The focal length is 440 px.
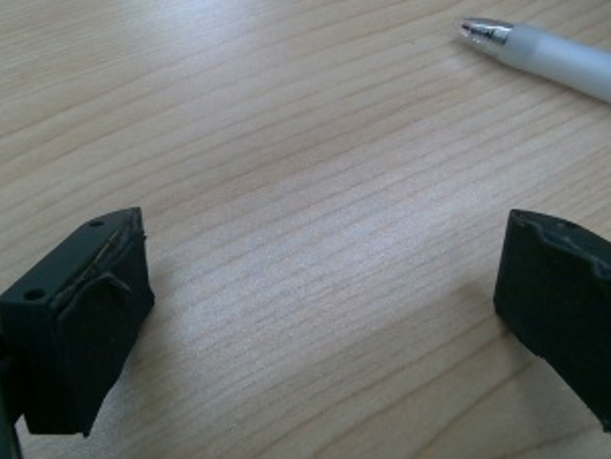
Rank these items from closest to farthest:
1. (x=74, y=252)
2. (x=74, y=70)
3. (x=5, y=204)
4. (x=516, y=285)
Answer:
1. (x=74, y=252)
2. (x=516, y=285)
3. (x=5, y=204)
4. (x=74, y=70)

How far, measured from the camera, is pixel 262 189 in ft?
0.374

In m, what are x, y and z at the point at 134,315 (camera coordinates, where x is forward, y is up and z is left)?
(0.081, -0.016, 0.032)

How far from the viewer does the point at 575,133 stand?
0.127 m

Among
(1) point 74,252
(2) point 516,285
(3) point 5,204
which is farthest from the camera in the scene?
(3) point 5,204

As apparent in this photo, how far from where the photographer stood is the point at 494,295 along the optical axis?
0.338 feet

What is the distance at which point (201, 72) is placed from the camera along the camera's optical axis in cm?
13.1

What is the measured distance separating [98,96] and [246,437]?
0.101 m

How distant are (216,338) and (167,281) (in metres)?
0.018

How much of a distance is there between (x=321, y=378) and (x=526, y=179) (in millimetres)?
75

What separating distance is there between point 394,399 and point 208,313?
4.4 cm

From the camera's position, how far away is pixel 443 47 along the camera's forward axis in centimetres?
14.0

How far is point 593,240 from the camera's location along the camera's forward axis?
0.075 meters

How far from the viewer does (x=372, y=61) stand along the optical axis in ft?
0.444

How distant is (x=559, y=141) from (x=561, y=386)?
6.6 cm

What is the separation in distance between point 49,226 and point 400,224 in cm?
8.8

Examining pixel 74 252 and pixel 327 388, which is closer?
pixel 74 252

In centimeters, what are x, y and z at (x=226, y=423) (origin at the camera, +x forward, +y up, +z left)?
(9.0, -4.0, 1.6)

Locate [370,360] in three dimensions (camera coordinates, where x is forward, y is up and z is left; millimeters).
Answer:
(97, -28, -14)

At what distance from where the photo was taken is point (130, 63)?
0.131 meters

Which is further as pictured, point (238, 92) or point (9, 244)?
point (238, 92)

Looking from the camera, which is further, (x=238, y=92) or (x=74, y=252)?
(x=238, y=92)

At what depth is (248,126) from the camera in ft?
0.402
